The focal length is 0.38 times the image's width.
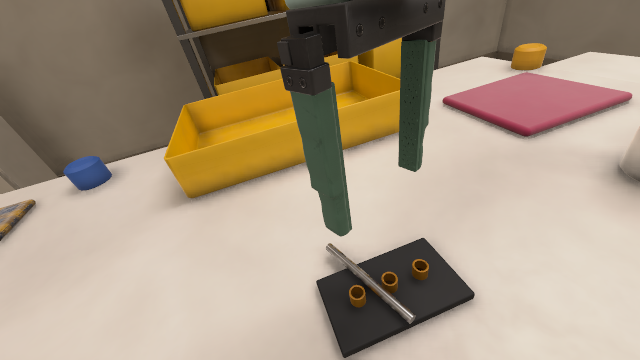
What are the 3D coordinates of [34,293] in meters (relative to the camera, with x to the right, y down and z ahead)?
(-0.396, 0.158, 0.361)

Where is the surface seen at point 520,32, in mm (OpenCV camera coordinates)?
(2149, -1581, 2787)

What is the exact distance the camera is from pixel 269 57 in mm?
1702

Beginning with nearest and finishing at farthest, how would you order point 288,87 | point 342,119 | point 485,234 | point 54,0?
1. point 288,87
2. point 485,234
3. point 342,119
4. point 54,0

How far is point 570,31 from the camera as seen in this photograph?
93.74 inches

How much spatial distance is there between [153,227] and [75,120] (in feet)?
8.31

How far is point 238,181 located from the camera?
0.49 meters

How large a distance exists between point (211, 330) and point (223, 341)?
2.1cm

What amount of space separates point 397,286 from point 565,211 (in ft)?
0.79

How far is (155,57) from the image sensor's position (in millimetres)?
2114

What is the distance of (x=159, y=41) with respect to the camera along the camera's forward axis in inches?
81.44

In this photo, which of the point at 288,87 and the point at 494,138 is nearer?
the point at 288,87

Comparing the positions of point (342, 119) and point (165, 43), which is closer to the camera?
point (342, 119)

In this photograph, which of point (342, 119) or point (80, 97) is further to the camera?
point (80, 97)

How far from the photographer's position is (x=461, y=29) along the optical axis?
2.82m

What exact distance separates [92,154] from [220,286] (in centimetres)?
280.7

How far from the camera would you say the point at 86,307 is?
327 mm

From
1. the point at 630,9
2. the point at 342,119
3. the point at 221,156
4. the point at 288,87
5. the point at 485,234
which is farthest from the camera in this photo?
the point at 630,9

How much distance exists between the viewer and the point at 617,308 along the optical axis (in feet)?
0.75

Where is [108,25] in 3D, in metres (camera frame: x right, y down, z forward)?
(-1.567, -1.145, 1.927)

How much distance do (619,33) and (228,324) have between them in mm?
3364

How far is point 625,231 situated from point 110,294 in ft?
2.02

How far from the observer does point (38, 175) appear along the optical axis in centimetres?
185.4
